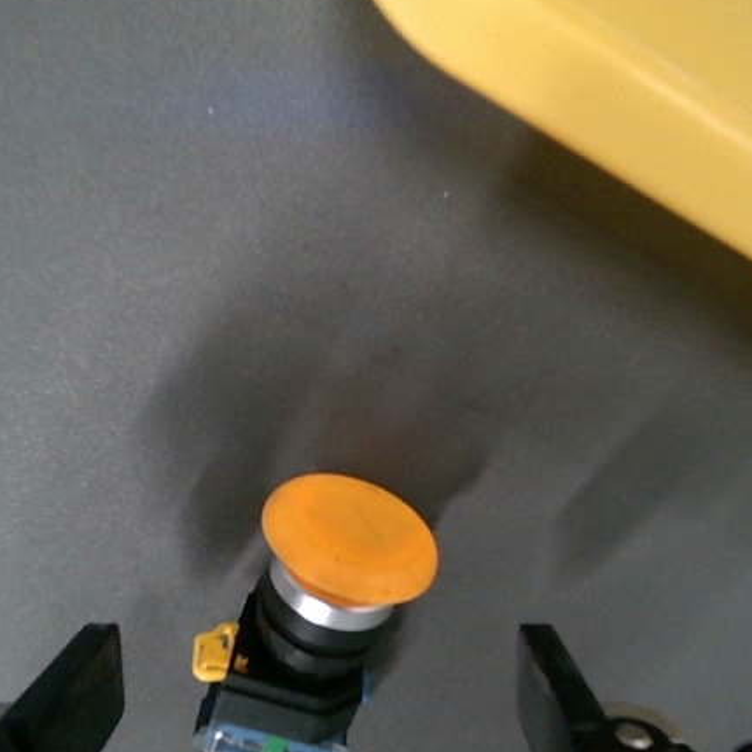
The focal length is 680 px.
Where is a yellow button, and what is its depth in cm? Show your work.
Position in the image: (352, 543)
Opposite edges: (266, 539), (434, 539)
Size in the image = 434 - 266 = 168 px
Physical size: about 3.6 cm
Distance from the camera = focal length * physical size / size in the image = 680 * 3.6 / 168 = 14.6 cm
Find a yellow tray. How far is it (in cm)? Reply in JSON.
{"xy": [740, 140], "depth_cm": 10.6}
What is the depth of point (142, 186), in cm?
13.7
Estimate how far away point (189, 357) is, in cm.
15.0
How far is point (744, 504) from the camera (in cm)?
16.5
